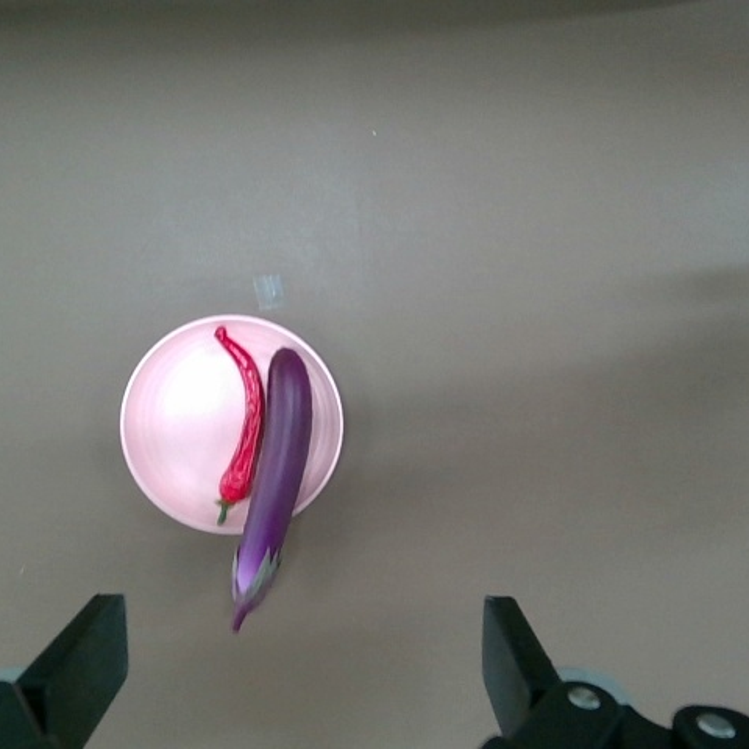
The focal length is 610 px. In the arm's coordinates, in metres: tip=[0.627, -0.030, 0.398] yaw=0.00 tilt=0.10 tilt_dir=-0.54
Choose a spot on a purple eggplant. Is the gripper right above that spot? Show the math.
Purple eggplant: pixel (289, 390)
Spot straight below the gripper: (297, 396)
Offset right in the image ≈ -0.006 m
Offset up in the image ≈ 0.005 m
Image right, in the arm's axes = (cos(yaw), sin(yaw)) = (cos(0.00), sin(0.00)) = (1.000, 0.000)
Image up, in the arm's axes = (-sin(yaw), cos(yaw)) = (0.000, 1.000)
Move = offset right × image right + offset up × image up = -0.006 × (1.000, 0.000) + 0.005 × (0.000, 1.000) = (-0.006, 0.005) m
Goal = tip + move = (0.627, -0.030) + (-0.006, 0.005) = (0.621, -0.025) m
Length of the move = √((-0.006)² + 0.005²) = 0.008 m
Lined up (within 0.02 m)? 0.008 < 0.02, so yes
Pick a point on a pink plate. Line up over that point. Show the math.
Pink plate: pixel (186, 401)
Spot straight below the gripper: (297, 396)
Offset right in the image ≈ -0.102 m
Offset up in the image ≈ -0.009 m
Image right, in the arm's axes = (cos(yaw), sin(yaw)) = (cos(0.00), sin(0.00)) = (1.000, 0.000)
Image up, in the arm's axes = (-sin(yaw), cos(yaw)) = (0.000, 1.000)
Move = offset right × image right + offset up × image up = -0.102 × (1.000, 0.000) + (-0.009) × (0.000, 1.000) = (-0.102, -0.009) m
Goal = tip + move = (0.627, -0.030) + (-0.102, -0.009) = (0.525, -0.039) m
Length of the move = √((-0.102)² + (-0.009)²) = 0.102 m
Lined up to begin with (within 0.02 m)? 0.102 ≥ 0.02, so no
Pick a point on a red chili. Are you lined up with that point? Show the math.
Red chili: pixel (237, 479)
Spot straight below the gripper: (297, 396)
Offset right in the image ≈ -0.056 m
Offset up in the image ≈ -0.078 m
Image right, in the arm's axes = (cos(yaw), sin(yaw)) = (cos(0.00), sin(0.00)) = (1.000, 0.000)
Image up, in the arm's axes = (-sin(yaw), cos(yaw)) = (0.000, 1.000)
Move = offset right × image right + offset up × image up = -0.056 × (1.000, 0.000) + (-0.078) × (0.000, 1.000) = (-0.056, -0.078) m
Goal = tip + move = (0.627, -0.030) + (-0.056, -0.078) = (0.571, -0.108) m
Length of the move = √((-0.056)² + (-0.078)²) = 0.096 m
Lined up (within 0.02 m)? 0.096 ≥ 0.02, so no
